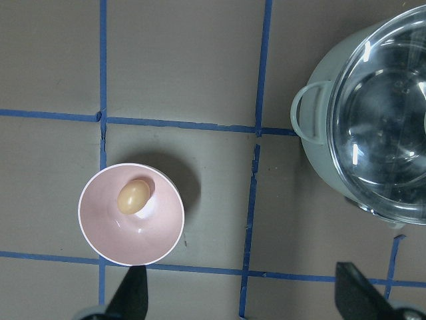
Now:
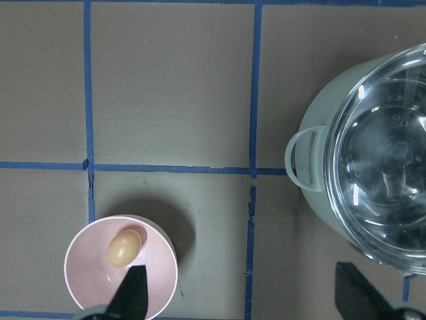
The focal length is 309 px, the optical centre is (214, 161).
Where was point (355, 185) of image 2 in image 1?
[354, 145]
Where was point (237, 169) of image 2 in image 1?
[243, 128]
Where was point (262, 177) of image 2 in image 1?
[266, 136]
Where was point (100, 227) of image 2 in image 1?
[112, 174]
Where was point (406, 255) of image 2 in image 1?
[399, 207]
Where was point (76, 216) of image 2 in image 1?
[88, 166]
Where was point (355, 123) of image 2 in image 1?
[359, 85]
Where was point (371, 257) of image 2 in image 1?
[366, 209]
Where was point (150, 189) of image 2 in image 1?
[159, 143]
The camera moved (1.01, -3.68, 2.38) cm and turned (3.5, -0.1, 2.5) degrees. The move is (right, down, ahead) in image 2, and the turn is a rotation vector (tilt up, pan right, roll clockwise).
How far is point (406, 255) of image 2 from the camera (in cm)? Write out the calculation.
Same point in image 1: (399, 207)
Lens distortion: small
Corrected for the turn = (399, 207) rotated by (-3.5, 0.1, -2.5) degrees = (404, 218)
Disparity in y = 218 - 255 = -37 px
Pixels from centre = 218 - 161 = 57 px
Depth = (focal length × move down - pixels from centre × move ahead) / disparity = (309 × (-3.68) - 57 × 2.38) / (-37) = (-1137.12 - 135.66) / (-37) = -1272.78 / (-37) = 34.4 cm
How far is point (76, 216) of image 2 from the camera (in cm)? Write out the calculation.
Same point in image 1: (88, 166)
Lens distortion: small
Corrected for the turn = (88, 166) rotated by (-3.5, 0.1, -2.5) degrees = (89, 190)
Disparity in y = 190 - 216 = -26 px
Pixels from centre = 190 - 161 = 29 px
Depth = (focal length × move down - pixels from centre × move ahead) / disparity = (309 × (-3.68) - 29 × 2.38) / (-26) = (-1137.12 - 69.02) / (-26) = -1206.14 / (-26) = 46.4 cm
